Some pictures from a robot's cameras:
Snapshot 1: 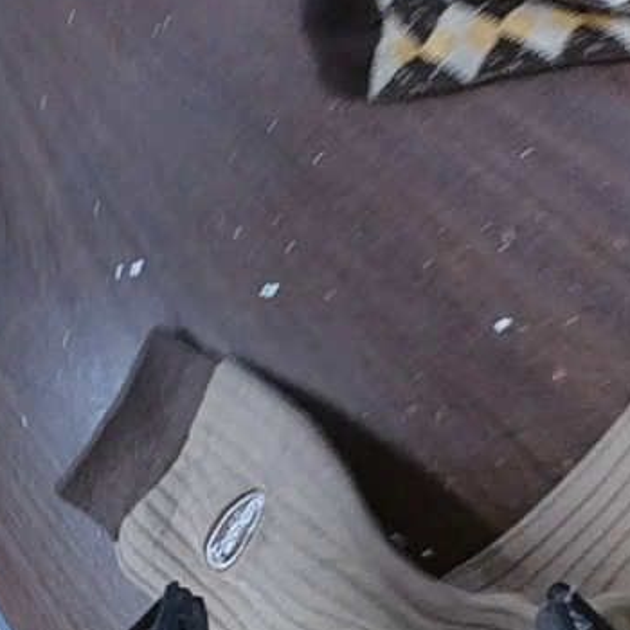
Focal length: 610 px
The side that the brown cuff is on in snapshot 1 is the left.
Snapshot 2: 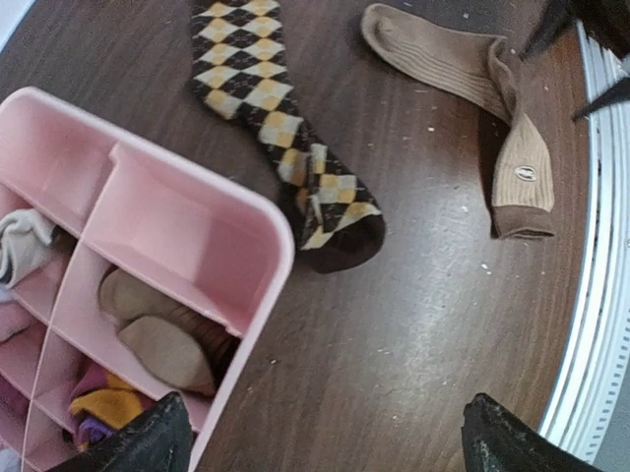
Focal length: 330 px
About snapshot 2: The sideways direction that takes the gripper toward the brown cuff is right.
